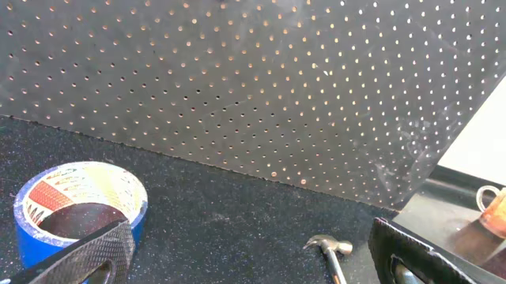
In the gripper frame, what's the up/down move from the current aim to the hammer @ (328, 246)? Tell me briefly.
=> You need 0.180 metres down.
Left of the end effector or right of it, where's the blue tape roll @ (79, 207)? Tell me briefly.
=> Left.
The hammer @ (328, 246), relative to the gripper: left side or right side? Tell me briefly.
=> It's right for the hammer @ (328, 246).
Tell me the sideways offset of the pegboard @ (236, 94) relative to the end effector. Tell me briefly.
=> Best guess: 0.024 metres left.
How far forward along the gripper's pointing direction does the blue tape roll @ (79, 207) sit relative to the gripper's fingertips? Tell me briefly.
=> 0.114 metres in the pointing direction.
